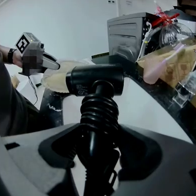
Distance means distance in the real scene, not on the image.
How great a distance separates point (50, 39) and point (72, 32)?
550 millimetres

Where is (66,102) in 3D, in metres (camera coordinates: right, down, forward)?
(-0.112, 0.017, 0.260)

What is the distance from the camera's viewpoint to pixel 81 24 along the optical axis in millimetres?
1272

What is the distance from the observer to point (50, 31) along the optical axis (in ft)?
3.810

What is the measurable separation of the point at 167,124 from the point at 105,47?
226.7cm

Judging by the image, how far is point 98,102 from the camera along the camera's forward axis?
4.20 inches

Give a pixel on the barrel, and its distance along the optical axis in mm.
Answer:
(95,80), 132 mm

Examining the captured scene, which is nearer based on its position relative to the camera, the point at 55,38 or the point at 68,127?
the point at 68,127

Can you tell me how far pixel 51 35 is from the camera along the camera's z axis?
123.0 cm

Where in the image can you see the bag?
(62, 79)

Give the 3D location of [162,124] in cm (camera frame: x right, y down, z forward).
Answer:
(17.9, 8.0, 17.0)

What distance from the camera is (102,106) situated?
0.107 meters

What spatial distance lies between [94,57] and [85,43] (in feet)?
1.528

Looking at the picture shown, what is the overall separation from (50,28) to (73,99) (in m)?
2.019

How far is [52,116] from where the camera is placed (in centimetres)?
21.7

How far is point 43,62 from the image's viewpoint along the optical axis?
0.214 m

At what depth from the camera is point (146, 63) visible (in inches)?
10.94

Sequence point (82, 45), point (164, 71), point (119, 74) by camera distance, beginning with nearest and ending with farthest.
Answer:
point (119, 74)
point (164, 71)
point (82, 45)

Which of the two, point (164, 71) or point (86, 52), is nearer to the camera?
point (164, 71)
